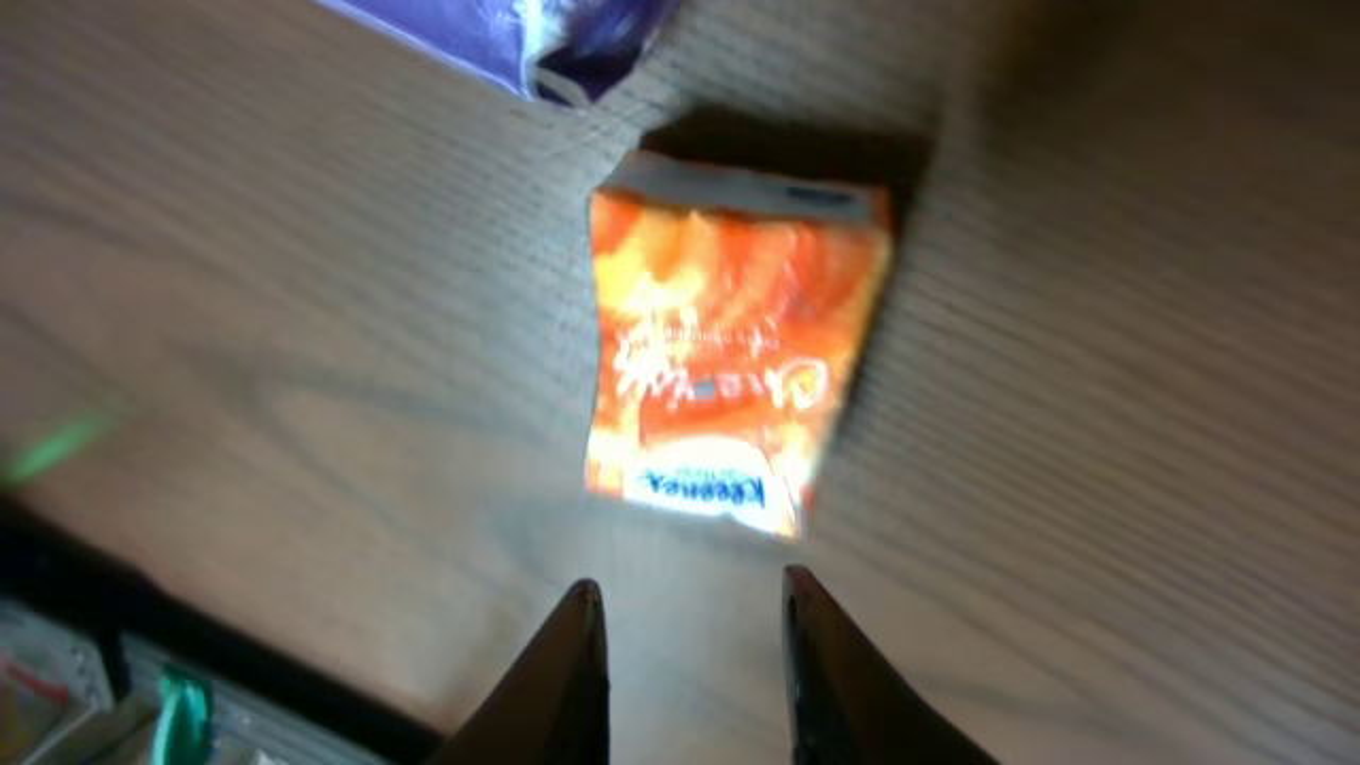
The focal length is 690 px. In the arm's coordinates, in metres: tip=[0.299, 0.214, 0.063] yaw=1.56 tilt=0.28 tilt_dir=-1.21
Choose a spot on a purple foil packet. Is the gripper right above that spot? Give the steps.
Purple foil packet: at (555, 49)
Where the gripper would land: (741, 432)
Error right in the picture ≈ -0.022 m
Error up in the picture ≈ 0.070 m
Picture right, in the arm's axes = (cos(yaw), sin(yaw)) = (cos(1.56), sin(1.56)) = (0.011, 1.000)
Picture up, in the arm's axes = (-sin(yaw), cos(yaw)) = (-1.000, 0.011)
Move = error right × picture right + error up × picture up = -0.022 × (0.011, 1.000) + 0.070 × (-1.000, 0.011) = (-0.070, -0.021) m
Goal = tip + move = (0.299, 0.214) + (-0.070, -0.021) = (0.229, 0.193) m
Length of the move = √((-0.070)² + (-0.021)²) = 0.073 m
Lined up (within 0.02 m)? 0.073 ≥ 0.02, so no
